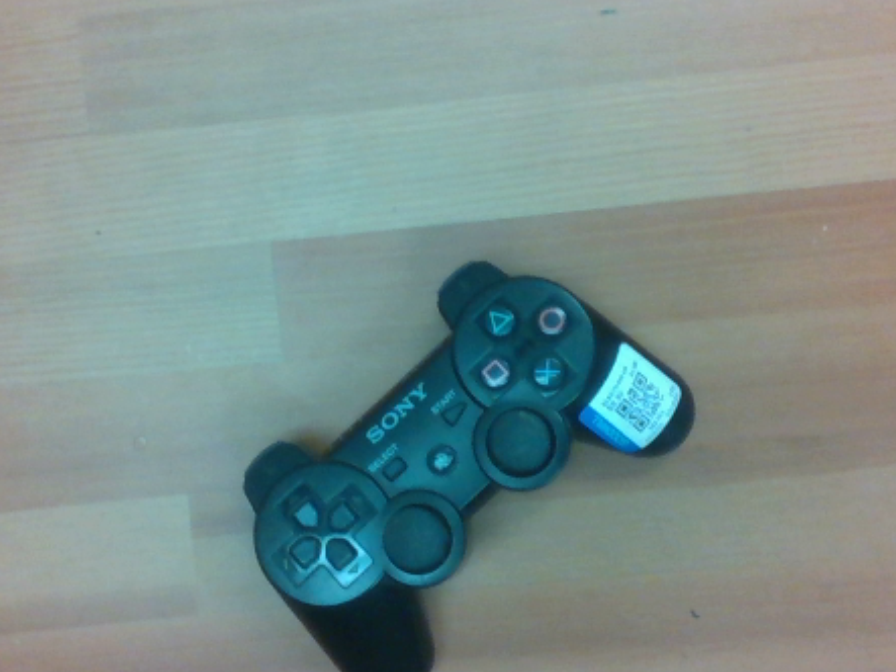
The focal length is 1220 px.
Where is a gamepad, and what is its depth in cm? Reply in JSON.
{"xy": [361, 527], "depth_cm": 39.0}
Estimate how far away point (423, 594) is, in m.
0.427
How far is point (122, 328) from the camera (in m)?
0.434
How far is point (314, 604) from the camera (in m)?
0.388
